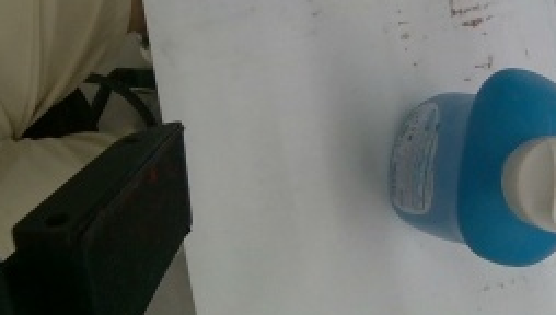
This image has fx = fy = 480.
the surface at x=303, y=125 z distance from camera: 34.2 centimeters
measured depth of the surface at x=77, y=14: 48.2 centimeters
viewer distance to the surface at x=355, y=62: 34.1 centimeters
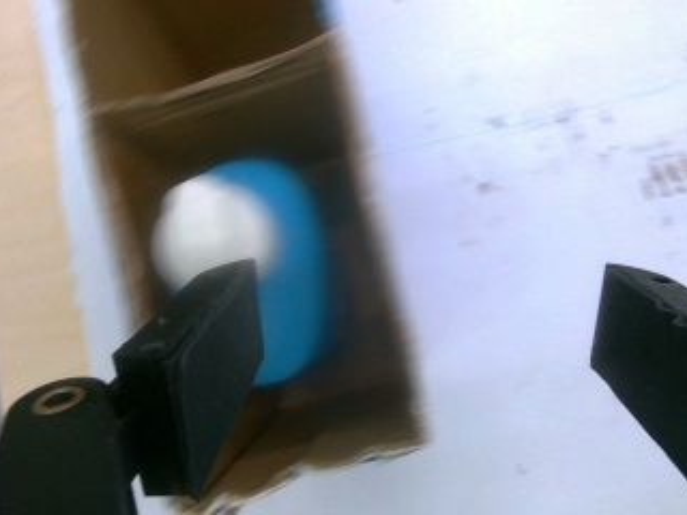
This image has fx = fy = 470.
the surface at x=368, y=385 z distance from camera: 32.4 centimeters
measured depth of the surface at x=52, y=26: 37.1 centimeters
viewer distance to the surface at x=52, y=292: 36.1 centimeters
